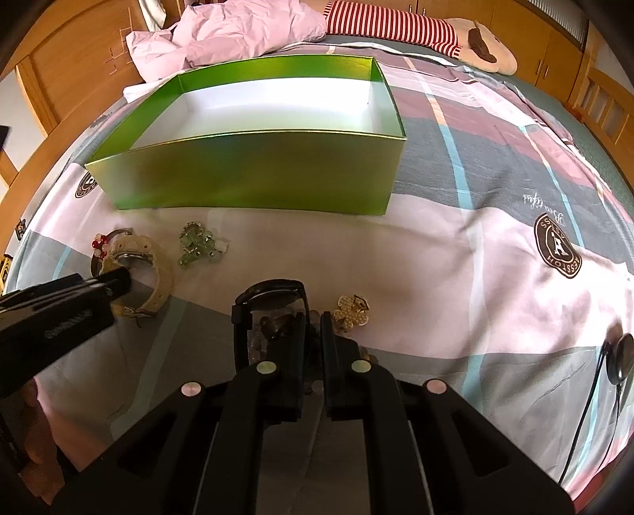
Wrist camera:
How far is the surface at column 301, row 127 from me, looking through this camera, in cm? 25.0 centimetres
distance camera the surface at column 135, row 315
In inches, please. 5.5 inches
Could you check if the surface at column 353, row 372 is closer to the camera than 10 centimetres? Yes
